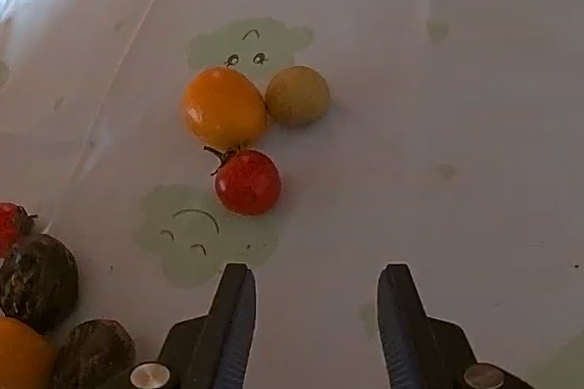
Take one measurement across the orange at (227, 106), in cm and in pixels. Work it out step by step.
True size ≈ 3.4 cm
Opposite edges: (186, 121), (261, 95)
Apparent size = √((261 − 186)² + (121 − 95)²) = 79 px
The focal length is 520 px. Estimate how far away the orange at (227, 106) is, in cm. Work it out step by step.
Depth = focal length × true size / apparent size = 520 × 3.4 / 79 = 22.4 cm
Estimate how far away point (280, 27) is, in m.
0.26
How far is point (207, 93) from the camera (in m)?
0.21
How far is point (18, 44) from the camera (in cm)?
31.5
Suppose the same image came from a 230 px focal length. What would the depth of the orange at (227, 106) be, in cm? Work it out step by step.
Depth = focal length × true size / apparent size = 230 × 3.4 / 79 = 9.9 cm
